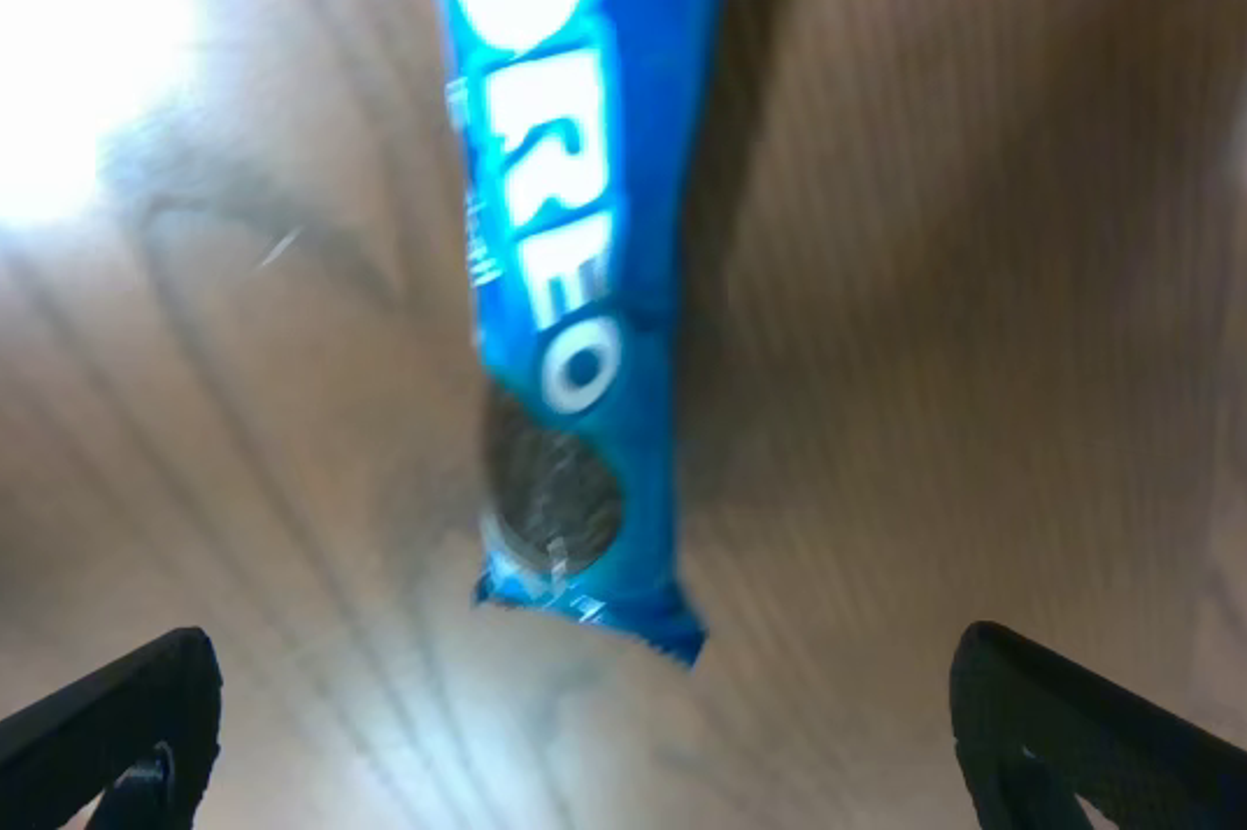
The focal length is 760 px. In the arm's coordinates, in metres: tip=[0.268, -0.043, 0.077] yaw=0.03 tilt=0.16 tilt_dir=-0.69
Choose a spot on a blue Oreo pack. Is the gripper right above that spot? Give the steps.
Blue Oreo pack: at (575, 63)
Spot straight below the gripper: (541, 466)
Gap right in the image ≈ 0.006 m
Gap up in the image ≈ 0.066 m
Image right, in the arm's axes = (cos(yaw), sin(yaw)) = (cos(0.03), sin(0.03)) = (1.000, 0.030)
Image up, in the arm's axes = (-sin(yaw), cos(yaw)) = (-0.030, 1.000)
Move = gap right × image right + gap up × image up = 0.006 × (1.000, 0.030) + 0.066 × (-0.030, 1.000) = (0.004, 0.066) m
New position = tip + move = (0.268, -0.043) + (0.004, 0.066) = (0.272, 0.023) m
Distance to move = √(0.004² + 0.066²) = 0.066 m
Lined up (within 0.02 m)? 0.066 ≥ 0.02, so no
